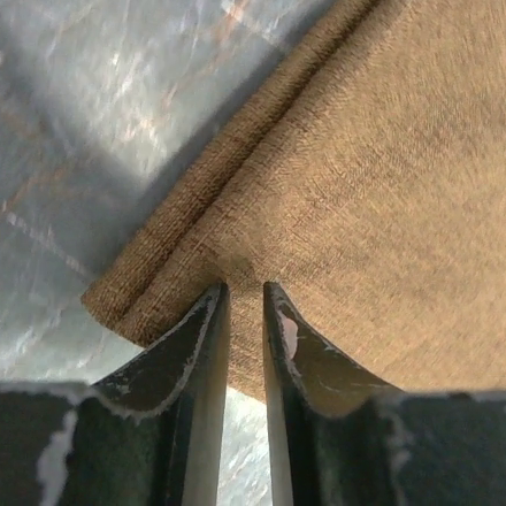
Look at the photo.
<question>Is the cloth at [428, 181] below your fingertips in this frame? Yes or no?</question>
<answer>No</answer>
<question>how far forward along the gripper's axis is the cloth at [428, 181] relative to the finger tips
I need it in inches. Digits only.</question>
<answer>1.8</answer>
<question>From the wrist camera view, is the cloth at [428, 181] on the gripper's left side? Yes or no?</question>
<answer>No</answer>
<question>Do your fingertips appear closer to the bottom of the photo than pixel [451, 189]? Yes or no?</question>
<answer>Yes</answer>
